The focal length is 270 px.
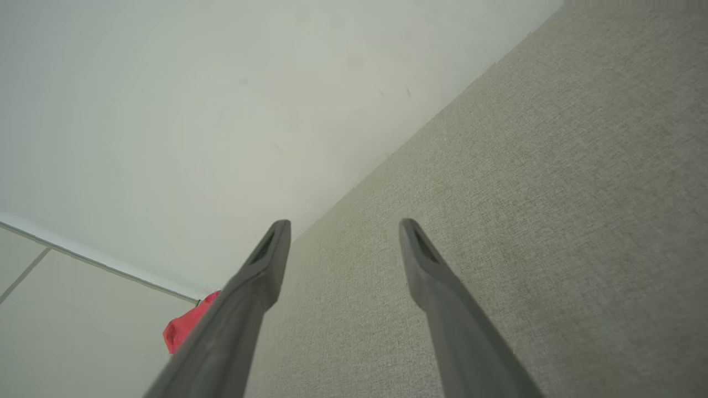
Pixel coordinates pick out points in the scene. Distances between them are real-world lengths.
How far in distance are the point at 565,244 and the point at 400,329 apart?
120mm

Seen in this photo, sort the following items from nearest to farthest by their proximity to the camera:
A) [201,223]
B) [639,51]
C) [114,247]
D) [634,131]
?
[634,131] → [639,51] → [201,223] → [114,247]

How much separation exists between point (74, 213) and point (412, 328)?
3.513 ft

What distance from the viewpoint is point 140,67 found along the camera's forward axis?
487mm

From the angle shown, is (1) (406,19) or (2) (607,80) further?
(1) (406,19)

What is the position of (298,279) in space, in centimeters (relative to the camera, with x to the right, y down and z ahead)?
(-7.6, 11.7, 38.4)

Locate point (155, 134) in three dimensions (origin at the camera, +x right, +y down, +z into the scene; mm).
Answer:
(-432, -138, 582)

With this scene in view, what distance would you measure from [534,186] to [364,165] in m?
0.42

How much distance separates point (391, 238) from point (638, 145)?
0.18 meters

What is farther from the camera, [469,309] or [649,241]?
[649,241]

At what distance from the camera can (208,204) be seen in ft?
2.32

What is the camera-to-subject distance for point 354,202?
0.39 meters

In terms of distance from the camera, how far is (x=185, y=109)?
535 mm

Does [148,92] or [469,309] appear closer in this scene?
[469,309]

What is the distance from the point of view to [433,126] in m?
0.34

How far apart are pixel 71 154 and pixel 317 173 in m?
0.62

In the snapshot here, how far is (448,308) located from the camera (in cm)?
6.9

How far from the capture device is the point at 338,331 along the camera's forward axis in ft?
0.83

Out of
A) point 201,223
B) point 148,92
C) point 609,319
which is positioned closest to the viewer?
point 609,319

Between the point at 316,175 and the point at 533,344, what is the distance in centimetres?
52.5

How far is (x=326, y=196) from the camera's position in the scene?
2.133ft

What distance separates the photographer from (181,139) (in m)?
0.58

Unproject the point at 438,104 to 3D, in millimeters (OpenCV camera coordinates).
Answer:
(152, -166, 482)
